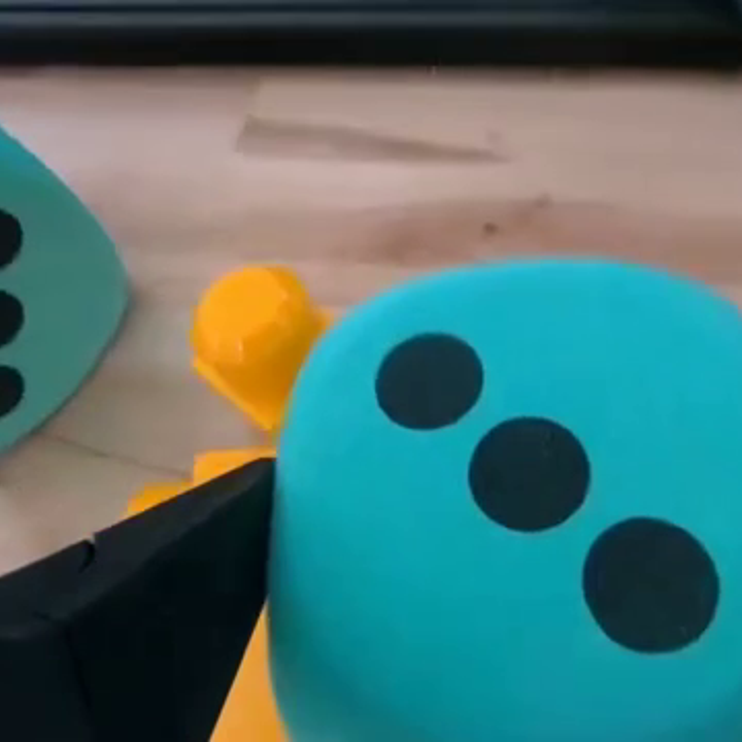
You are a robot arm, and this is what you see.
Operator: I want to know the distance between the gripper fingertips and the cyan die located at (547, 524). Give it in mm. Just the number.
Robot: 23
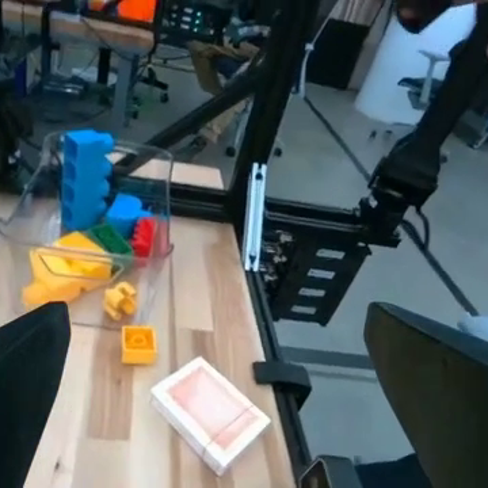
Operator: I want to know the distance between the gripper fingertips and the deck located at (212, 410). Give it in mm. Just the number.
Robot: 312
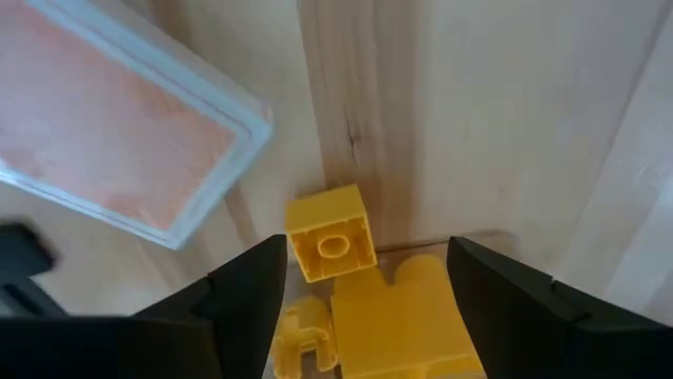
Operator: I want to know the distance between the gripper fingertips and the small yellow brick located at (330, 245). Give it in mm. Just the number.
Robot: 38
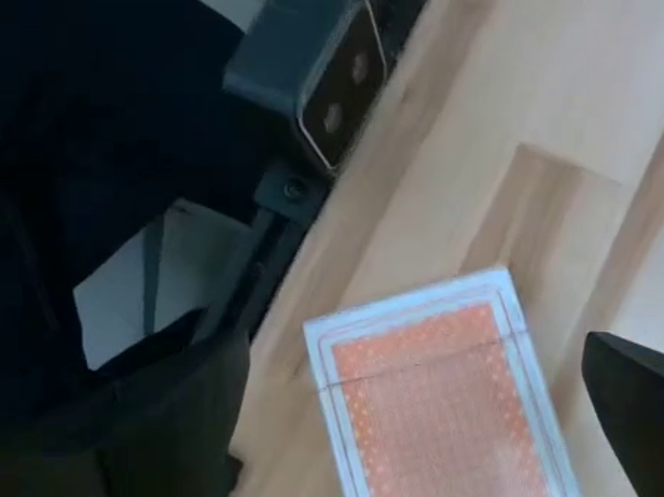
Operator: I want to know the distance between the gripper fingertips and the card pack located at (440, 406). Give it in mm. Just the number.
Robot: 44
